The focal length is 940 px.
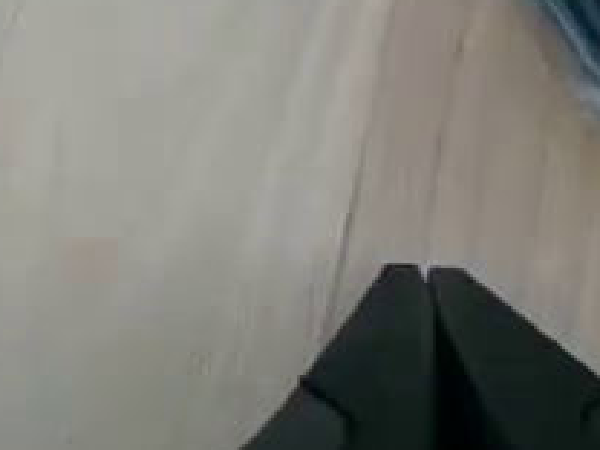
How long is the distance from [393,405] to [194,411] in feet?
0.128

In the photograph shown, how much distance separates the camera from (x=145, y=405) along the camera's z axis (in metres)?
0.107

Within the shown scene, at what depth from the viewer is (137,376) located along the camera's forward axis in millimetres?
107

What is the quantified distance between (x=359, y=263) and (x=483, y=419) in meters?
0.035

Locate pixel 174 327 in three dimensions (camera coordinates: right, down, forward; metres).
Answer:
(-0.014, 0.011, 0.108)

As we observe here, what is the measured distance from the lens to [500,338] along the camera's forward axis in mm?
86

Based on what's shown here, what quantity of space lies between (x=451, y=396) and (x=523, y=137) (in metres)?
0.038

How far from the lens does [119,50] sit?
11.3 centimetres

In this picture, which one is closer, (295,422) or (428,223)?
(295,422)

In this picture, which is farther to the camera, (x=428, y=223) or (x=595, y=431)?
(x=428, y=223)

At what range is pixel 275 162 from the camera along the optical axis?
0.110m

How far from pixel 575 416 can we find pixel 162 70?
6.5 cm

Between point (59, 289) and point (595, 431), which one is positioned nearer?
point (595, 431)

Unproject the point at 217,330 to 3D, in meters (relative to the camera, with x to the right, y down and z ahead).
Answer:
(-0.009, 0.012, 0.108)

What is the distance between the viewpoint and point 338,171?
0.361 ft

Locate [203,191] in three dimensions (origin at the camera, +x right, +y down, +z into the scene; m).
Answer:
(-0.011, -0.004, 0.110)

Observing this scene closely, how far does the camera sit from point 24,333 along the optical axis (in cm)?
10.8

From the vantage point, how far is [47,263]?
0.360 feet

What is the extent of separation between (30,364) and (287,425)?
1.87 inches

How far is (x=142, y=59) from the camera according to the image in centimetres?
11.3

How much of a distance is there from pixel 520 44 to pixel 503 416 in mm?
55
